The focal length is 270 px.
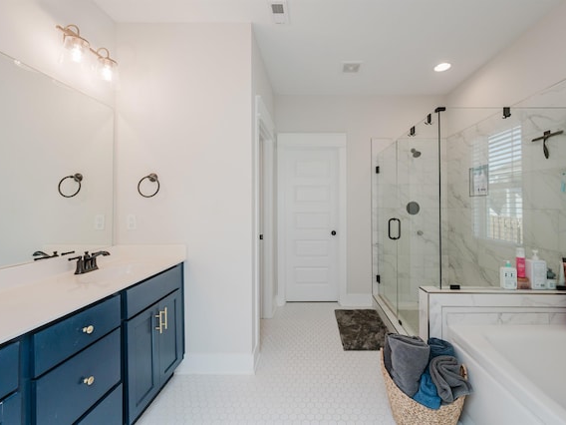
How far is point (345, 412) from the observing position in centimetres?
162

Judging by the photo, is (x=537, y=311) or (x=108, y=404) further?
(x=537, y=311)

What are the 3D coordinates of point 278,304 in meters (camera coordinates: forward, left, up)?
(3.39, 0.05, -1.16)

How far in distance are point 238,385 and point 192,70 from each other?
2.33 metres

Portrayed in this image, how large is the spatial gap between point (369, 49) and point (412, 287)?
7.17ft

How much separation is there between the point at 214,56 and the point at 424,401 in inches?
101

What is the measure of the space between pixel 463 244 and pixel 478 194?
0.48 meters

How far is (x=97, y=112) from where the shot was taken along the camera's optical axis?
192 centimetres

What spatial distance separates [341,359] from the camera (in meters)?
2.20

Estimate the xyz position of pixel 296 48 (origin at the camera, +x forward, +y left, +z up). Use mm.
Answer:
(2378, -122, 1453)

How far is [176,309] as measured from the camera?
1927mm

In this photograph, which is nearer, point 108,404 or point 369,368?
point 108,404

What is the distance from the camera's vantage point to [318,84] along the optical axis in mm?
3086

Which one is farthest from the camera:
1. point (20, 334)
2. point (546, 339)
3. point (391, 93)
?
point (391, 93)

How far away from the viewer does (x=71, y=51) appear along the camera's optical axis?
1.68 meters

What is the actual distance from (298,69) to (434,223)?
2.00m

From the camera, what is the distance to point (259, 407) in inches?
65.9

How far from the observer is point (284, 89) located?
325 centimetres

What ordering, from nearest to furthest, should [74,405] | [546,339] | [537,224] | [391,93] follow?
[74,405]
[546,339]
[537,224]
[391,93]

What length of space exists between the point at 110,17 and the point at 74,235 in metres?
1.62

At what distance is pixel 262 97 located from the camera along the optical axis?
8.35ft

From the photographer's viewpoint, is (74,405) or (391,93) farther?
(391,93)

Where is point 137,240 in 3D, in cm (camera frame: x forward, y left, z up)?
(207, 111, -22)
